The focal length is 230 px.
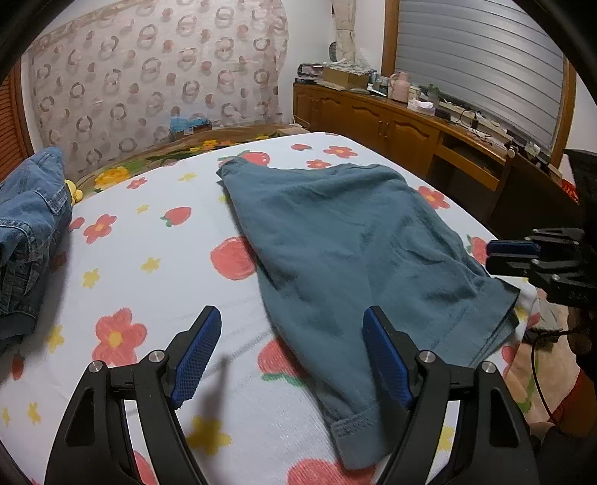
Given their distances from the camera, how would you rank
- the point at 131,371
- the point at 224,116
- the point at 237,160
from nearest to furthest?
the point at 131,371, the point at 237,160, the point at 224,116

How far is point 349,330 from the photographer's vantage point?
0.397 ft

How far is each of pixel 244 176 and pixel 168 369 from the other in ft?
0.655

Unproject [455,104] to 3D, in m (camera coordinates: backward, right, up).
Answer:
(-1.082, 1.048, 0.932)

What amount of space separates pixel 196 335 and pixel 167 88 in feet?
6.562

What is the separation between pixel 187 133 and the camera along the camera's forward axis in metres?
1.464

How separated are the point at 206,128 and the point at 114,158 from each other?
0.823 metres

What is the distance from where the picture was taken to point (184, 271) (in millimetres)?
170

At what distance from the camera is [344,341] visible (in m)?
0.117

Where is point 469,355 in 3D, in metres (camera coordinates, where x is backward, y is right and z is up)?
(-0.114, 0.119, -0.076)

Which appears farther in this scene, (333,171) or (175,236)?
(333,171)

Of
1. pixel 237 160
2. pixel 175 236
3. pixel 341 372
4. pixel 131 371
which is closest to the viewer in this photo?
pixel 131 371

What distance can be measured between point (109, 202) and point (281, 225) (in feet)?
0.849

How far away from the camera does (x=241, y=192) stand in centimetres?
20.4

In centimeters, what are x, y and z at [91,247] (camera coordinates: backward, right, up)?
(-18.0, -22.5, -0.3)

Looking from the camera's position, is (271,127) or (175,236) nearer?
(175,236)

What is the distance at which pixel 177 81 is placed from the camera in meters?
1.316

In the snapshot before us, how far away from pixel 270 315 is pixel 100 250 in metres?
0.198

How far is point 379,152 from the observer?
1.382 metres

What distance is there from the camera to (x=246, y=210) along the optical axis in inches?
7.43

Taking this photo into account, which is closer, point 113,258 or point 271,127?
point 113,258

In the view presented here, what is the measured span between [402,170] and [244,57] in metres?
1.888

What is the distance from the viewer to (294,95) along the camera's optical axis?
1892mm
